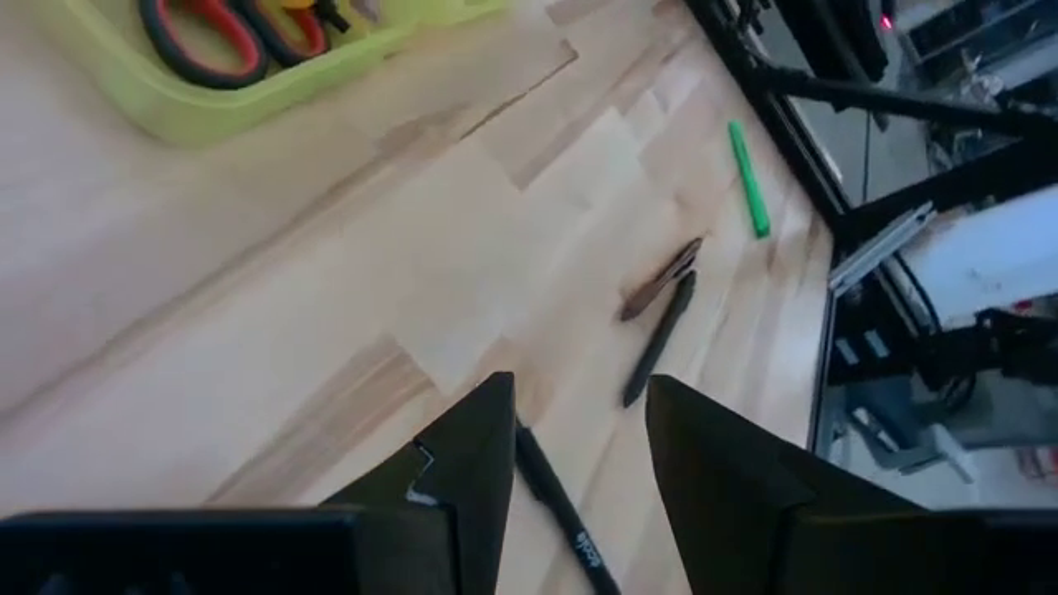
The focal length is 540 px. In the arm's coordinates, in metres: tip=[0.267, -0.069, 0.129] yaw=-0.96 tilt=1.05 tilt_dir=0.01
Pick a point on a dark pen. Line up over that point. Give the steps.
Dark pen: pixel (554, 495)
Where the gripper would land: (316, 466)
Offset right in the picture ~ 0.111 m
Offset up in the picture ~ -0.001 m
Picture right, in the arm's axes = (cos(yaw), sin(yaw)) = (cos(-0.96), sin(-0.96)) = (0.574, -0.819)
Picture up, in the arm's axes = (-sin(yaw), cos(yaw)) = (0.819, 0.574)
Move = offset right * picture right + offset up * picture up = 0.111 * (0.574, -0.819) + (-0.001) * (0.819, 0.574) = (0.063, -0.091) m
Goal = tip + move = (0.267, -0.069) + (0.063, -0.091) = (0.330, -0.160) m
Distance to move = sqrt(0.063**2 + (-0.091)**2) = 0.111 m
Lined up already (within 0.02 m)? 0.111 >= 0.02, so no
